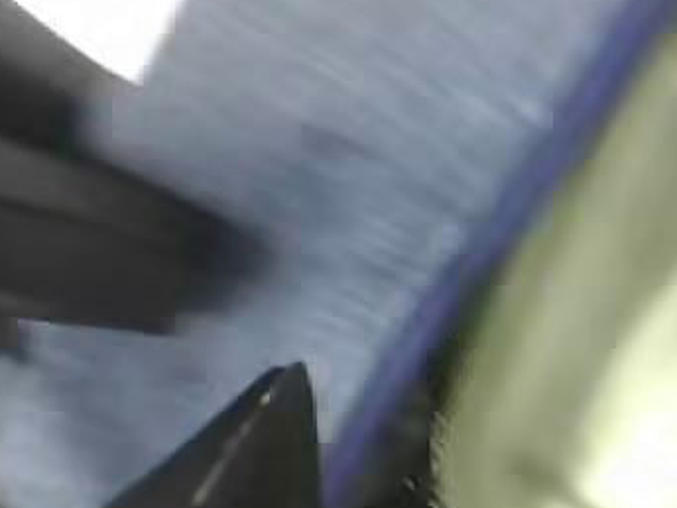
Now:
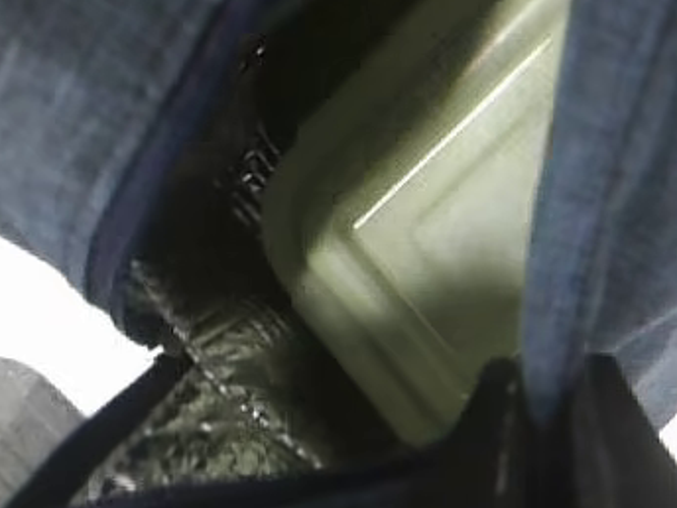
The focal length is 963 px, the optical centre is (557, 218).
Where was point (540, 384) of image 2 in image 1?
on the gripper
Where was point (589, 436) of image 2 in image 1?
on the gripper
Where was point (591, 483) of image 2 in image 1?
on the gripper
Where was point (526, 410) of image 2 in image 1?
on the gripper
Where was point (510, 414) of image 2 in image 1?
on the gripper
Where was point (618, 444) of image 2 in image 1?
on the gripper
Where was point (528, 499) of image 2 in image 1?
on the gripper
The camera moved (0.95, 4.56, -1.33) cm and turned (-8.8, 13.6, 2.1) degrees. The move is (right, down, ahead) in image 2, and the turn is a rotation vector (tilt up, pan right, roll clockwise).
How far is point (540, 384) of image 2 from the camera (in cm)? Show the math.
Match in image 1: it moves with the camera, so can't triangulate
Depth ≈ 10.6 cm
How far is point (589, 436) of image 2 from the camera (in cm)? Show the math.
Match in image 1: it moves with the camera, so can't triangulate
Depth ≈ 9.6 cm
